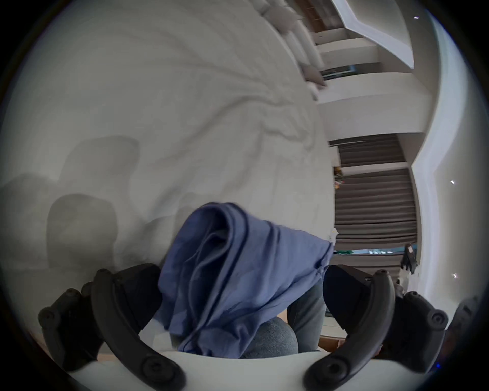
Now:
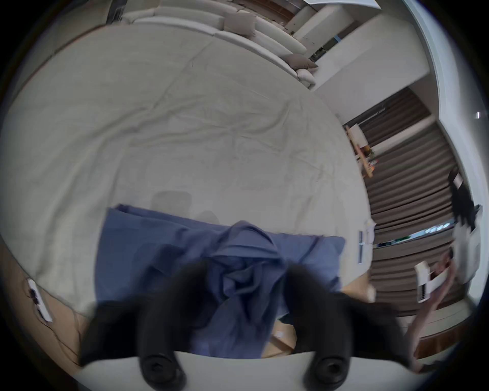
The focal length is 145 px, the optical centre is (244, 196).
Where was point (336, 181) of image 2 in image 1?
[321, 194]
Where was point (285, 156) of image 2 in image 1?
[305, 168]
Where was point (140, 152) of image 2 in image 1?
[241, 133]
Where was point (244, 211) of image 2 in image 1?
[287, 205]
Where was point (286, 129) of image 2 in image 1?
[306, 145]
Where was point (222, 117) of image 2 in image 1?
[282, 124]
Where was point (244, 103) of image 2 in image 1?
[291, 114]
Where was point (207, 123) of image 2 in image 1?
[276, 126]
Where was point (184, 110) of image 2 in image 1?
[264, 105]
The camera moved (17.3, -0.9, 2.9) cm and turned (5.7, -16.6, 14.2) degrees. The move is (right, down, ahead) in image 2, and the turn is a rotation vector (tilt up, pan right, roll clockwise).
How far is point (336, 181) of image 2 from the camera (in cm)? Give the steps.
Same point in image 1: (321, 194)
Lens distortion: too large to triangulate
Estimated depth ≈ 44.9 cm
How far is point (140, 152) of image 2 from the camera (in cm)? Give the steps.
Same point in image 1: (241, 133)
Lens distortion: too large to triangulate
Estimated depth ≈ 15.9 cm
